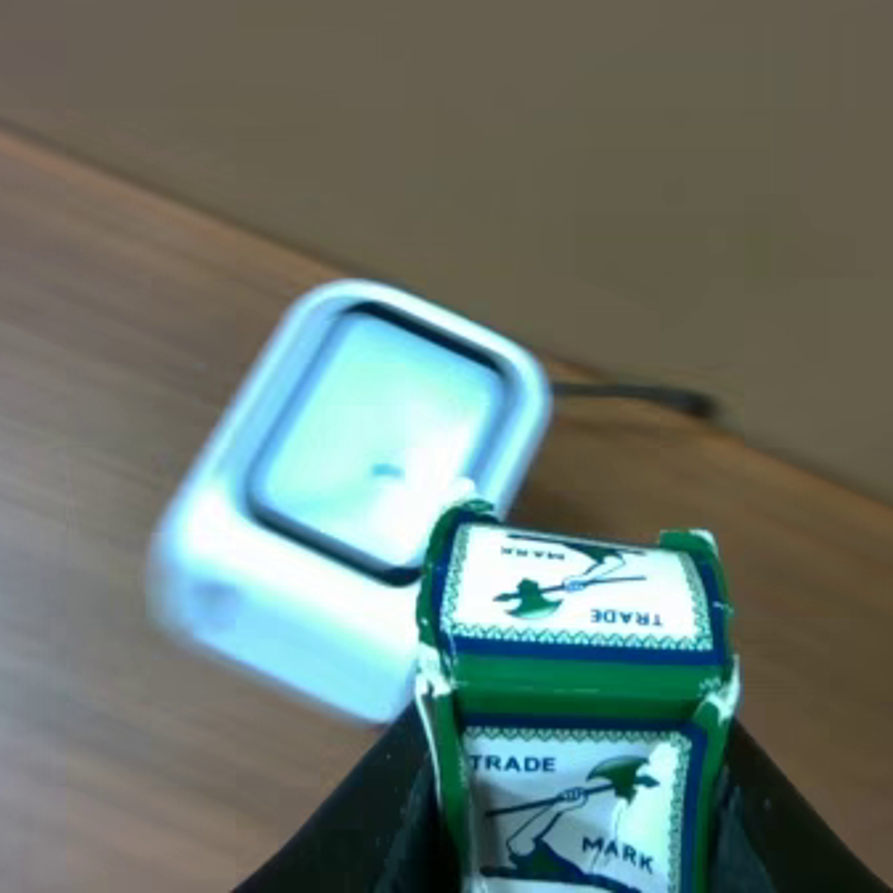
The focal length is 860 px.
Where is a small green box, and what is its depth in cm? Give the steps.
Location: (578, 679)
Edges: (419, 696), (735, 704)
Span in pixels = sqrt((735 - 419)^2 + (704 - 696)^2) = 316 px
True span: about 2.7 cm
Depth = focal length * true span / span in pixels = 860 * 2.7 / 316 = 7.3 cm
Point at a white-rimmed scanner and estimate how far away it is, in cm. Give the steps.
Location: (390, 412)
Edges: (254, 669), (440, 308)
Span in pixels = sqrt((440 - 254)^2 + (669 - 308)^2) = 406 px
True span: about 13.9 cm
Depth = focal length * true span / span in pixels = 860 * 13.9 / 406 = 29.4 cm
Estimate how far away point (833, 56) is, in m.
0.277
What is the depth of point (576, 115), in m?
0.322
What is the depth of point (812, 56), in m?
0.279
